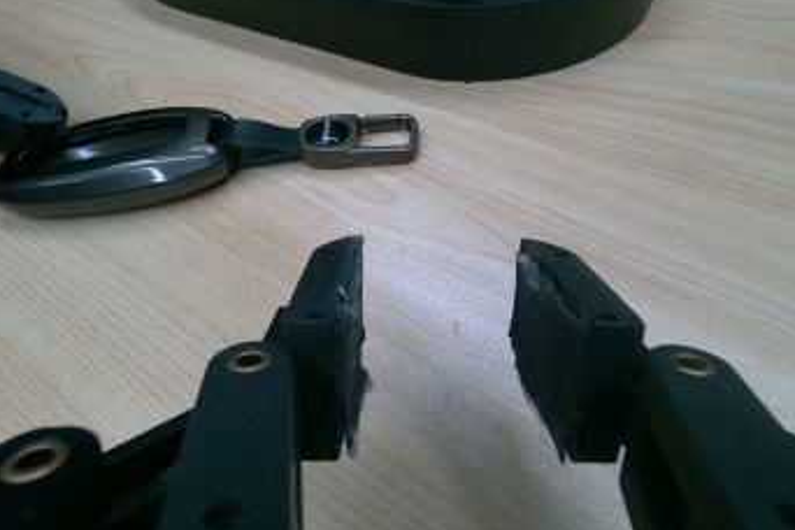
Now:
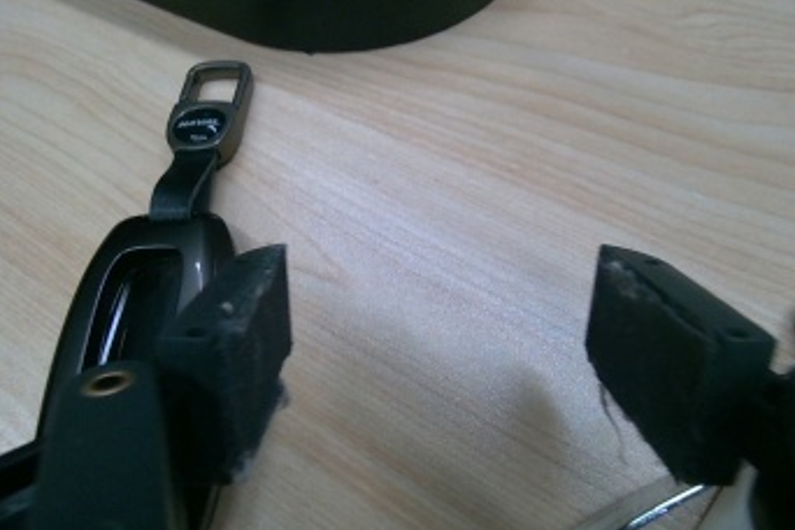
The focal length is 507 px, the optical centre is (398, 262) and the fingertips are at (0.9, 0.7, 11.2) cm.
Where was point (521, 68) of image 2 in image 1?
[669, 86]
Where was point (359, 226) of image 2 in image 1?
[532, 217]
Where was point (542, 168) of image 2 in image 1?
[703, 168]
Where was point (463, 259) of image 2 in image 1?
[631, 243]
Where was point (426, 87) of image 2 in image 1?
[580, 105]
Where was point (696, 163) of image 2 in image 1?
out of view
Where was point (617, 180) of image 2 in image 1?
[782, 177]
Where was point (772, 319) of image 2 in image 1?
out of view
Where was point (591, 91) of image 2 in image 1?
[742, 103]
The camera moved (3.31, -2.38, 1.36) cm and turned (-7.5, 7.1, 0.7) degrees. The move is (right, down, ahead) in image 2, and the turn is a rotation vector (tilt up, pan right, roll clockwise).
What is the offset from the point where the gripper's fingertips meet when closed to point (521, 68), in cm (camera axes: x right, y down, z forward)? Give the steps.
Match in image 1: (669, 86)
Lens distortion: small
With the camera's turn undone = (669, 86) rotated by (7.5, -7.1, -0.7) degrees = (603, 17)
Disparity in x = 603 - 521 = 82 px
Pixels from centre = 603 - 398 = 205 px
Depth = (focal length * move right - pixels from centre * move ahead) / disparity = (507 * 3.31 - 205 * 1.36) / 82 = (1678.17 - 278.8) / 82 = 1399.37 / 82 = 17.1 cm
Right of the camera = (x - centre x) * depth / focal length = (521 - 398) * 17.1 / 507 = 4.1 cm
Down from the camera = (y - centre y) * depth / focal length = (68 - 262) * 17.1 / 507 = -6.5 cm
From the fingertips = (right, down, depth) - fingertips = (4.1, -6.5, 17.1) - (0.9, 0.7, 11.2) = (3.2, -7.2, 5.9) cm
Would the fingertips close on that exact spot? no
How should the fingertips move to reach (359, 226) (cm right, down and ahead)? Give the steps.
Match in image 1: (532, 217)
Lens distortion: small
With the camera's turn undone = (532, 217) rotated by (7.5, -7.1, -0.7) degrees = (468, 150)
Disparity in x = 468 - 359 = 109 px
Pixels from centre = 468 - 398 = 70 px
Depth = (focal length * move right - pixels from centre * move ahead) / disparity = (507 * 3.31 - 70 * 1.36) / 109 = (1678.17 - 95.2) / 109 = 1582.97 / 109 = 14.5 cm
Right of the camera = (x - centre x) * depth / focal length = (359 - 398) * 14.5 / 507 = -1.1 cm
Down from the camera = (y - centre y) * depth / focal length = (226 - 262) * 14.5 / 507 = -1.0 cm
From the fingertips = (right, down, depth) - fingertips = (-1.1, -1.0, 14.5) - (0.9, 0.7, 11.2) = (-2.0, -1.7, 3.3) cm
Would the fingertips close on that exact spot? no
